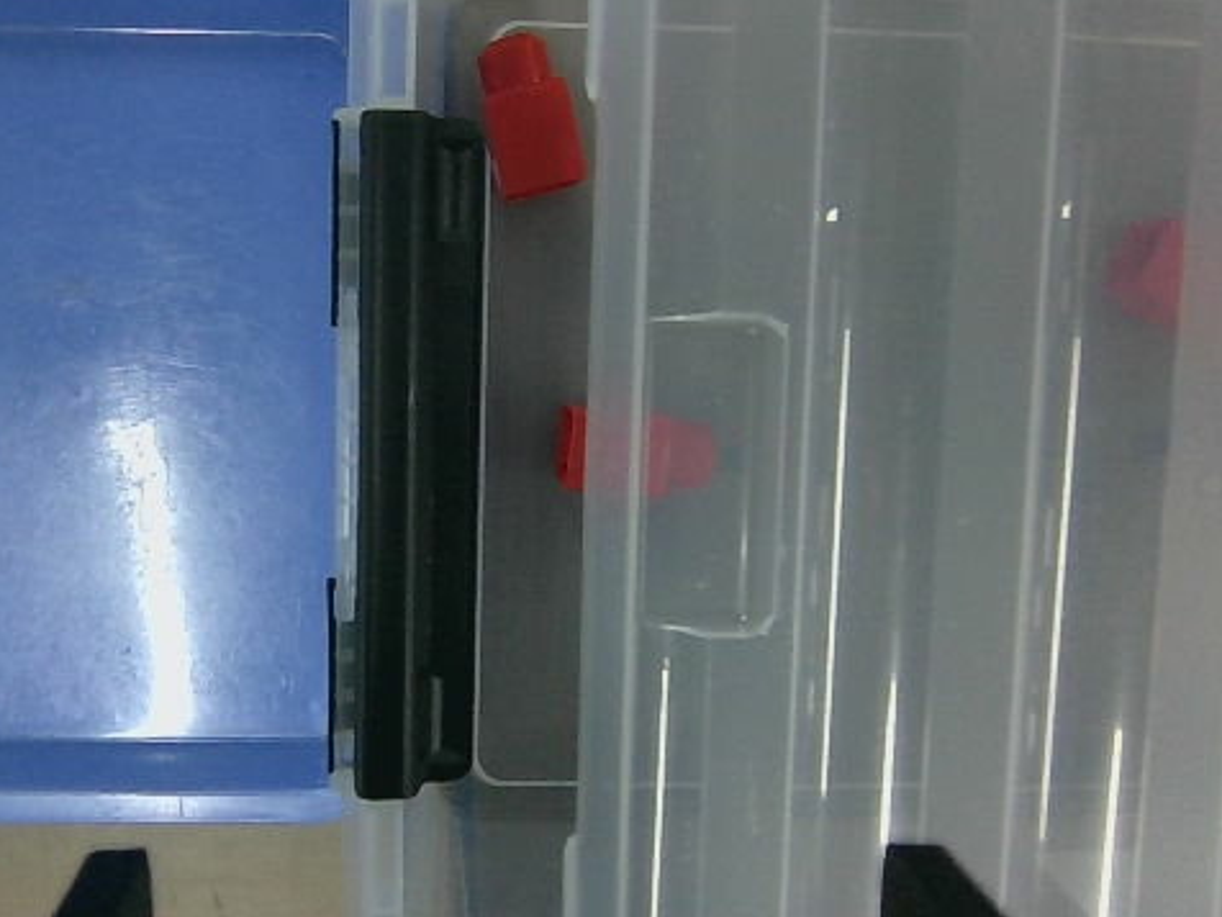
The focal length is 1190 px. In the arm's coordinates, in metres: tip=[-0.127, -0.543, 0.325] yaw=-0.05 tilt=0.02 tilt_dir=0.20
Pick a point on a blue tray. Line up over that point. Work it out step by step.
Blue tray: at (8, 181)
Where the gripper would land: (463, 587)
Gap right in the picture ≈ -0.169 m
Gap up in the picture ≈ 0.126 m
Picture right, in the arm's axes = (cos(yaw), sin(yaw)) = (cos(-0.05), sin(-0.05)) = (0.999, -0.050)
Picture up, in the arm's axes = (-sin(yaw), cos(yaw)) = (0.050, 0.999)
Move = gap right * picture right + gap up * picture up = -0.169 * (0.999, -0.050) + 0.126 * (0.050, 0.999) = (-0.163, 0.134) m
Target = tip + move = (-0.127, -0.543) + (-0.163, 0.134) = (-0.290, -0.409) m
Length of the move = sqrt((-0.163)^2 + 0.134^2) = 0.211 m
Lined up already (within 0.02 m)? 0.211 >= 0.02, so no
